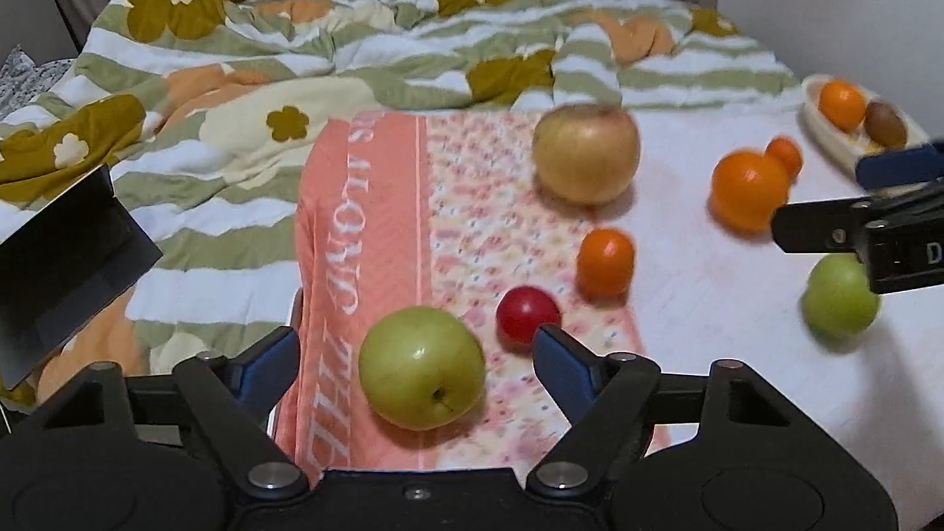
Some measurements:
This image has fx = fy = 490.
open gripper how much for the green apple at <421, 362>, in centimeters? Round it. about 5 centimeters
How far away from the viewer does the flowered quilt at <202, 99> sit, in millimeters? about 795 millimeters
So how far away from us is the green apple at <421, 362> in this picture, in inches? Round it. about 7 inches
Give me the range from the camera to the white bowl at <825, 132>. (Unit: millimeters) about 329 millimeters
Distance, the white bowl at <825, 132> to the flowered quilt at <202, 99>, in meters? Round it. about 0.90 meters
